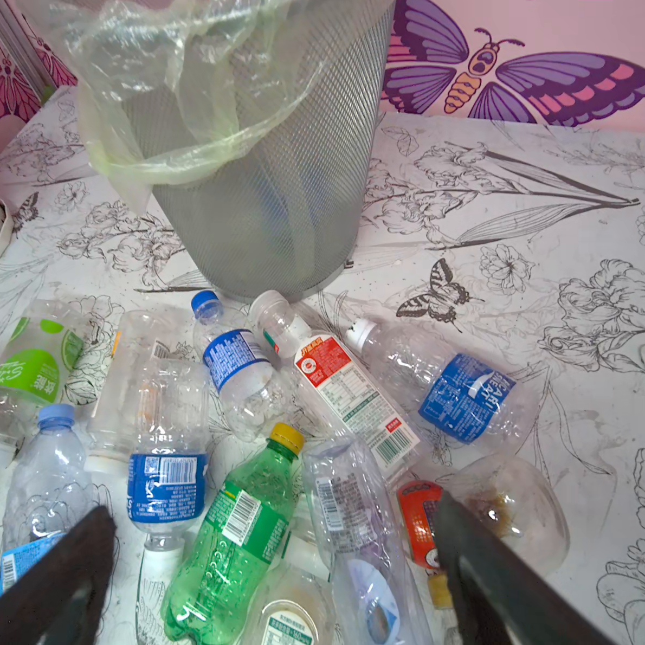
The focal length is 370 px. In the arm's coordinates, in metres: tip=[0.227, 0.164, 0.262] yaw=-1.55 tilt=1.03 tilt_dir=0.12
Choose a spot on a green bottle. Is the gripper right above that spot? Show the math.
Green bottle: pixel (220, 574)
Spot straight below the gripper: (320, 550)
Offset right in the image ≈ -0.073 m
Offset up in the image ≈ -0.014 m
Image right, in the arm's axes = (cos(yaw), sin(yaw)) = (cos(-1.55), sin(-1.55)) = (0.021, -1.000)
Image up, in the arm's axes = (-sin(yaw), cos(yaw)) = (1.000, 0.021)
Move = offset right × image right + offset up × image up = -0.073 × (0.021, -1.000) + (-0.014) × (1.000, 0.021) = (-0.016, 0.073) m
New position = tip + move = (0.227, 0.164) + (-0.016, 0.073) = (0.211, 0.237) m
Distance to move = √((-0.016)² + 0.073²) = 0.075 m
Lined up (within 0.02 m)? 0.075 ≥ 0.02, so no
